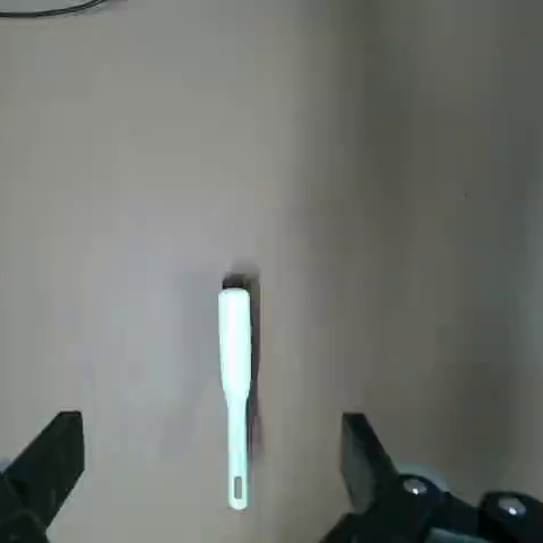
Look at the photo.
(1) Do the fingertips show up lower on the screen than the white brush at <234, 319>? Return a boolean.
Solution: True
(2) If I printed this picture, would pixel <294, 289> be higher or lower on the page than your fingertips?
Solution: Higher
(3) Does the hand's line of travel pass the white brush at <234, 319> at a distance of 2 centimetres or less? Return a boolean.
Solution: False
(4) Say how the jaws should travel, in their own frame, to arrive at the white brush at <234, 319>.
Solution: 0.3 centimetres left / 5.0 centimetres down / 38.3 centimetres forward
